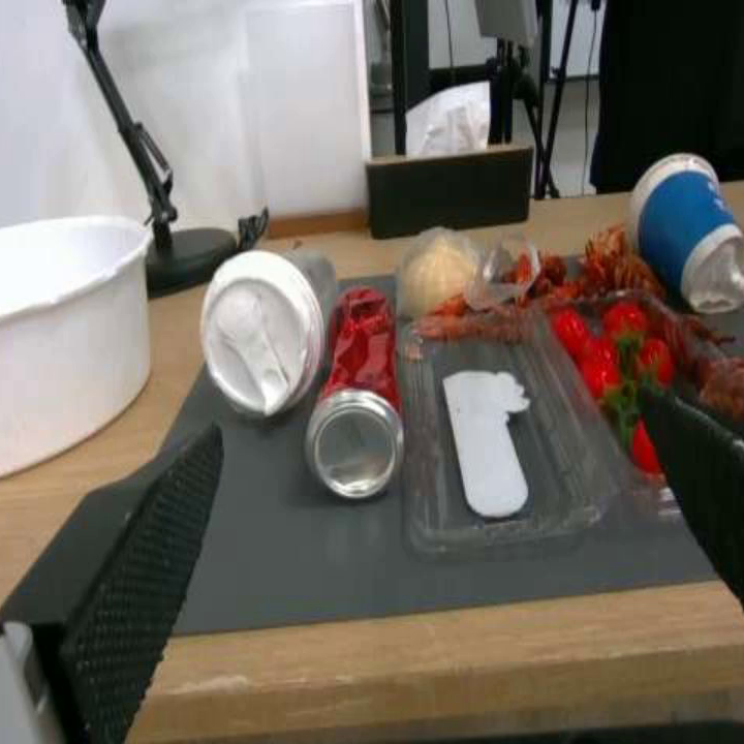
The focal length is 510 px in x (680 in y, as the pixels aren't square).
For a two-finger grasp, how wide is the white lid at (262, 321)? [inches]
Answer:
3.4 in
